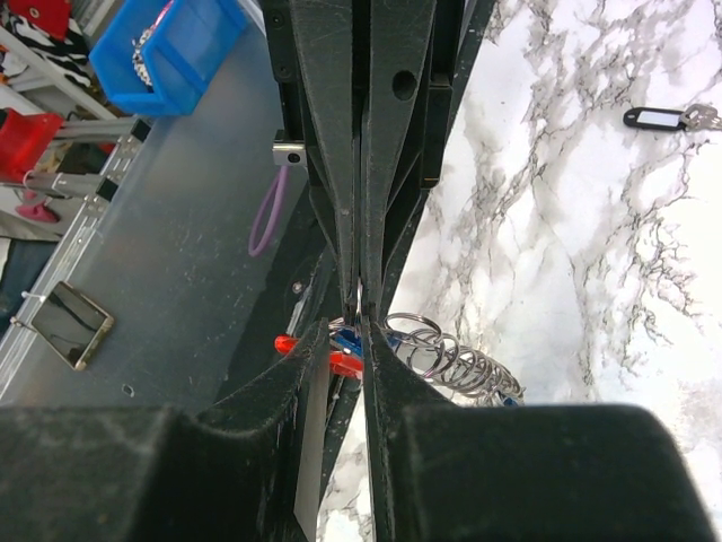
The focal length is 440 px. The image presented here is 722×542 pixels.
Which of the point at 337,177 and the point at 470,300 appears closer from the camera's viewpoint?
the point at 337,177

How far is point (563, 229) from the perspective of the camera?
36.8cm

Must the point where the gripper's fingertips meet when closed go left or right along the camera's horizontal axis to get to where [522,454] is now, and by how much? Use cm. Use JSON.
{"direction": "right", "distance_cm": 1.8}

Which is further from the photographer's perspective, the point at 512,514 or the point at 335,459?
the point at 335,459

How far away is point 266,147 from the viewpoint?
58.2cm

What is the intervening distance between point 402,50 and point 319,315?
322 mm

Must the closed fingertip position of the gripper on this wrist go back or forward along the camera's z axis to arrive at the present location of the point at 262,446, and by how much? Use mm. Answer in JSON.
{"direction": "back", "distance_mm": 96}

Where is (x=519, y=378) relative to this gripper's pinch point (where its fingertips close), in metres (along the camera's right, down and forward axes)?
(0.124, 0.060, 0.187)

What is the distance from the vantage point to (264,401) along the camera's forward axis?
3.30 inches

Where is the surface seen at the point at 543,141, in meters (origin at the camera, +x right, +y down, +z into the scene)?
(0.167, -0.123, 0.410)

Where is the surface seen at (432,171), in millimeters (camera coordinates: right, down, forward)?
(31, -47, 202)

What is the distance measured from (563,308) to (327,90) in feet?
0.891

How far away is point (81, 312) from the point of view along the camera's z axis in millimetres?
602

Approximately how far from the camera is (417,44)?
14.2 centimetres

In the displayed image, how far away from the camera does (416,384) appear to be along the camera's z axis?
0.092 metres

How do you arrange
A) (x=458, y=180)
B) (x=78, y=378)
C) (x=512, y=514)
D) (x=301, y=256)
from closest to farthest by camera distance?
(x=512, y=514) < (x=458, y=180) < (x=301, y=256) < (x=78, y=378)

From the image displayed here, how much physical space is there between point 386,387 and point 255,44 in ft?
2.456

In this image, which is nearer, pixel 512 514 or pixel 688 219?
pixel 512 514

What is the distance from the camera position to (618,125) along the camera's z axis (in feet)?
1.261

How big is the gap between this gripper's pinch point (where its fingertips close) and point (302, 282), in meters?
0.320

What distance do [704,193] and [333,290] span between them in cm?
31.9

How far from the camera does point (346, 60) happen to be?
0.145 m

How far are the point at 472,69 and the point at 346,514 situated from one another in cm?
45.9

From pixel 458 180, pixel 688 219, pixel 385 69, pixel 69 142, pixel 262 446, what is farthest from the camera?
pixel 69 142

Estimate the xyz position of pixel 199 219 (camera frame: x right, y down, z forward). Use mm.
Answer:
(-218, -71, 585)

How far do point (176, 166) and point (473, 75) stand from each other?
1.453 feet

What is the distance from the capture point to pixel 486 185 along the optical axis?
0.418 m
